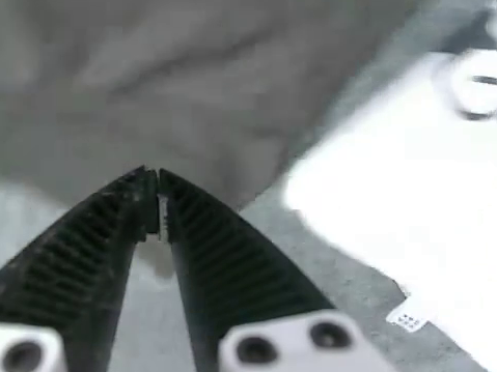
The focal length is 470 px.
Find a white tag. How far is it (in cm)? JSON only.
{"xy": [407, 315], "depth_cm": 21.8}
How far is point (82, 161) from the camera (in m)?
0.22
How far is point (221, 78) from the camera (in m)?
0.19
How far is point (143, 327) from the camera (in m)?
0.27
